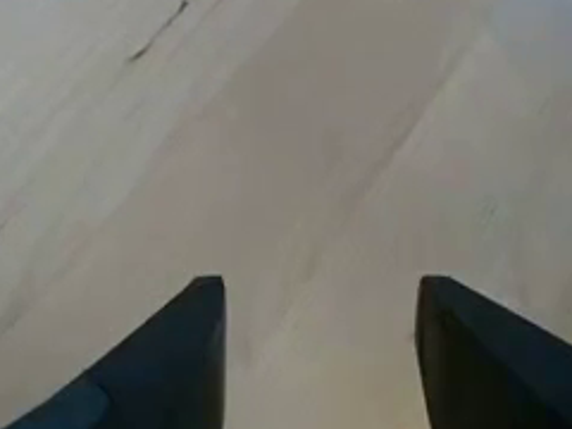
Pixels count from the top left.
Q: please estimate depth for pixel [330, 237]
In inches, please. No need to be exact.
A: roughly 8 in
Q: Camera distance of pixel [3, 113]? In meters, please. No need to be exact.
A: roughly 0.15 m
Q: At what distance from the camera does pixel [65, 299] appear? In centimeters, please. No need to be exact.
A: roughly 15 cm
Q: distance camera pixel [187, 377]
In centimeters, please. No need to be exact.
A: roughly 7 cm
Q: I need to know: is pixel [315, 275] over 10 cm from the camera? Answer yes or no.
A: yes
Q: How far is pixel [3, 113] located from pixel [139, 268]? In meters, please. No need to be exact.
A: roughly 0.04 m
